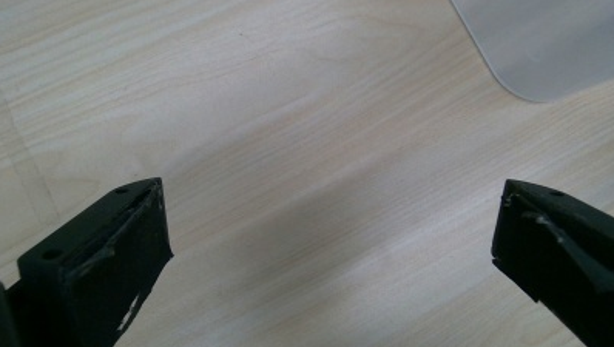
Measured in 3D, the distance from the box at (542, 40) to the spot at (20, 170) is 0.280 m.
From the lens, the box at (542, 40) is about 0.187 m away.
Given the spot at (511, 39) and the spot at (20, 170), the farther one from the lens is the spot at (511, 39).
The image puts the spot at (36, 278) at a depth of 0.056 m.
